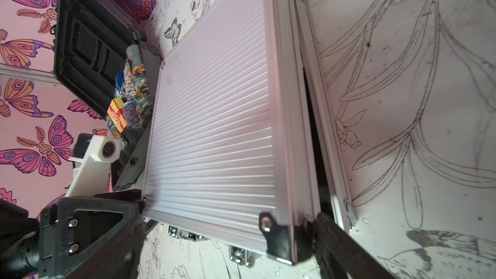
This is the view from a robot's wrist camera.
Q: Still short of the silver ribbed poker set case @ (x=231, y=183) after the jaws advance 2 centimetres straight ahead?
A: yes
